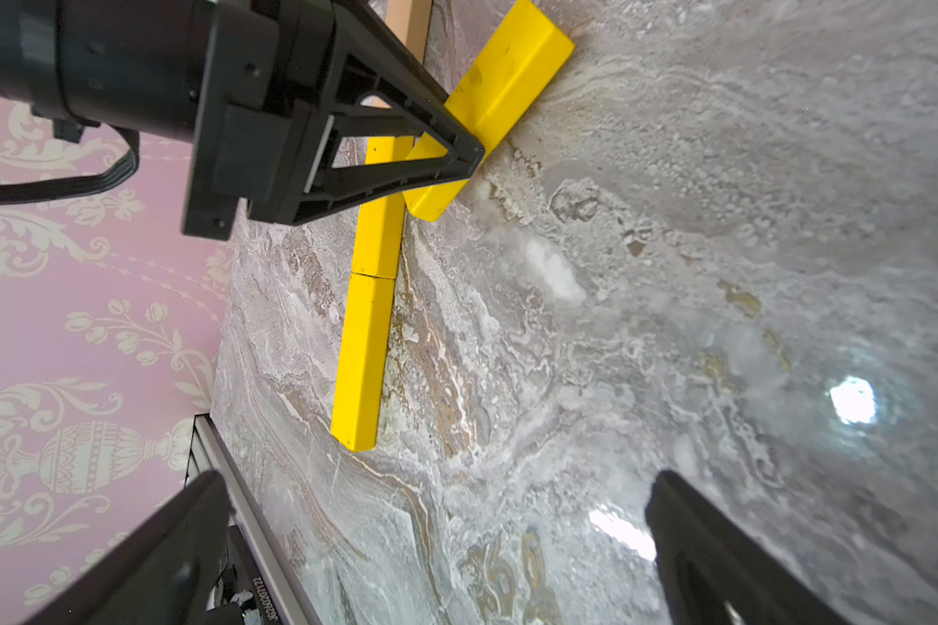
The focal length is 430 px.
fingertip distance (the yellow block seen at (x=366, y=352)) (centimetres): 15.4
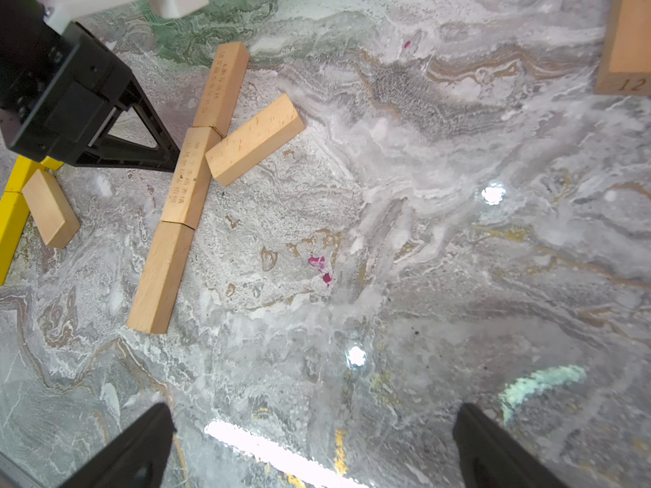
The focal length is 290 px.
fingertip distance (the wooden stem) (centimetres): 18.9
